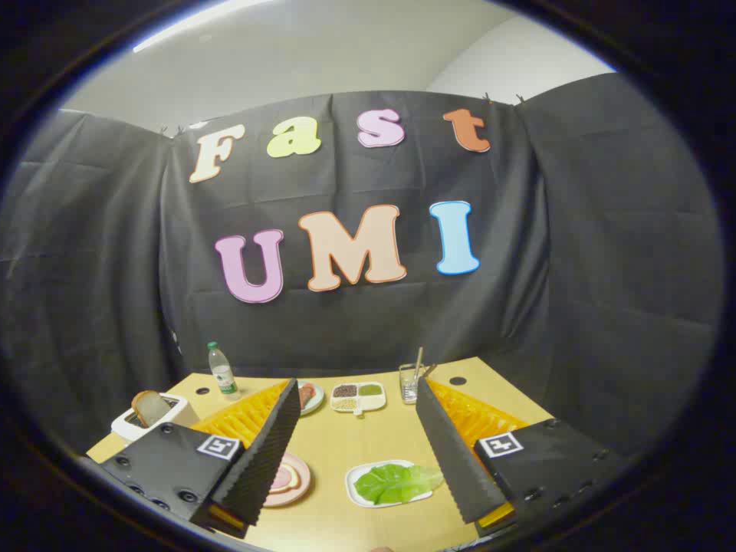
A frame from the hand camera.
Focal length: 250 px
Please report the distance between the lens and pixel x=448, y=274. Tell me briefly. Estimated at 898 millimetres.
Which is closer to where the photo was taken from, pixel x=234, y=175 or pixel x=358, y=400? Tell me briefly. Looks like pixel x=358, y=400.
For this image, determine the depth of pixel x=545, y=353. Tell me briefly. 848 millimetres or so.
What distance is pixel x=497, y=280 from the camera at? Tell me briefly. 858 millimetres from the camera.
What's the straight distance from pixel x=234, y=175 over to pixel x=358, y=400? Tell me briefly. Somewhere around 1091 millimetres.
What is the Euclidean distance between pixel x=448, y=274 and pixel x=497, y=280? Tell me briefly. About 194 millimetres.
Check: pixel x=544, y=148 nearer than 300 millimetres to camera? no
